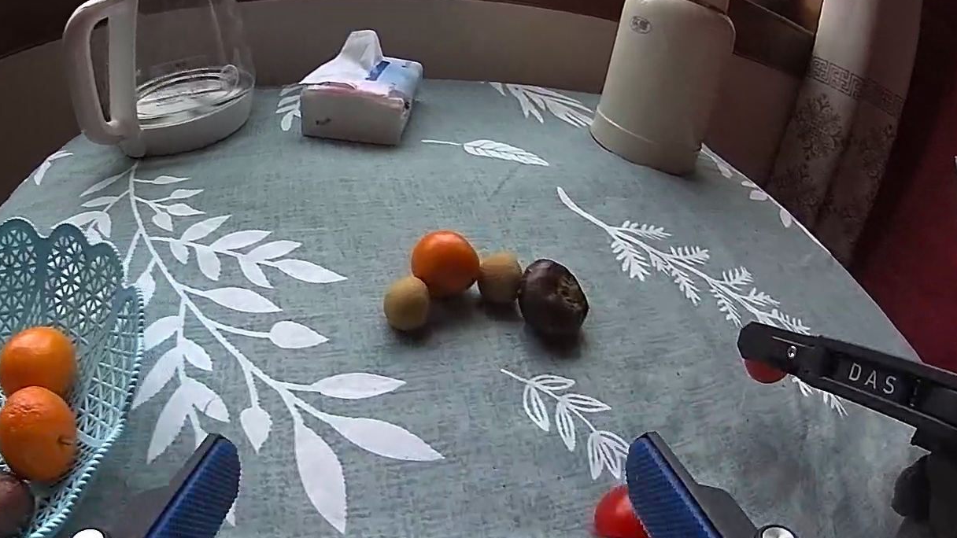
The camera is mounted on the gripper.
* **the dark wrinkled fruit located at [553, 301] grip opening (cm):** 4.1
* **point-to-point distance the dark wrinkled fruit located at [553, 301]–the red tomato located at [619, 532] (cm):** 12.0
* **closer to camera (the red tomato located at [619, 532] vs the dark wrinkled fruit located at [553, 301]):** red tomato
